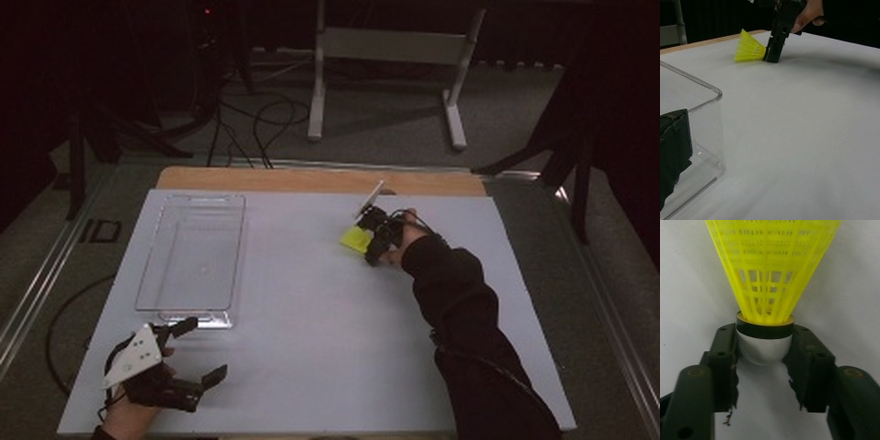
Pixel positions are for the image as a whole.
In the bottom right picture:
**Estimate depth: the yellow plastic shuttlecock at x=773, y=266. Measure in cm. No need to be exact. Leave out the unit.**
6

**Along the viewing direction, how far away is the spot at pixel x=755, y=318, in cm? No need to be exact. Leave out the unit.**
8

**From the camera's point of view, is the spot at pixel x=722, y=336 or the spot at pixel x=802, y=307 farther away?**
spot at pixel x=802, y=307

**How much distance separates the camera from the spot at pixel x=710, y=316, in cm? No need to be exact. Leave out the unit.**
10

